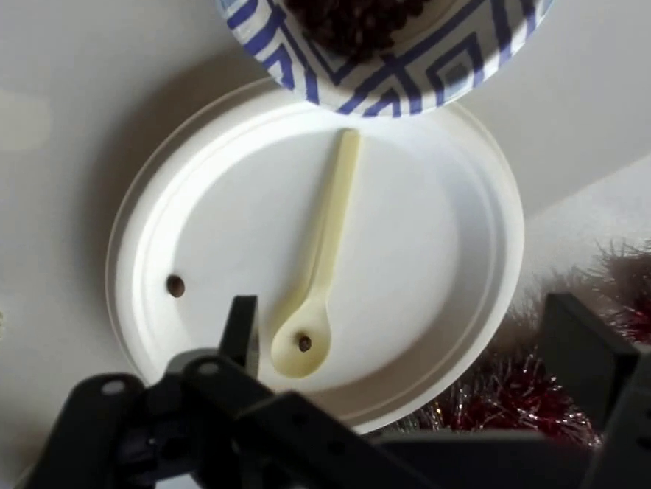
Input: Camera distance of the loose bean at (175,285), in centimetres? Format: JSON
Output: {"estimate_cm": 28.2}
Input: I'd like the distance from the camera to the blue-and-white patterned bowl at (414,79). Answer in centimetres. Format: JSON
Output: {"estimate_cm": 23.1}
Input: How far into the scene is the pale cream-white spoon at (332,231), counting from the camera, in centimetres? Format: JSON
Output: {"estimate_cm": 29.0}
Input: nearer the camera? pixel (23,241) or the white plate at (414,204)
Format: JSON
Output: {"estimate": "pixel (23,241)"}
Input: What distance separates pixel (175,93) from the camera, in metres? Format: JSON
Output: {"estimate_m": 0.243}
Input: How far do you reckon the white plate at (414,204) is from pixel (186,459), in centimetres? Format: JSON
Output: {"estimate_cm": 21.0}
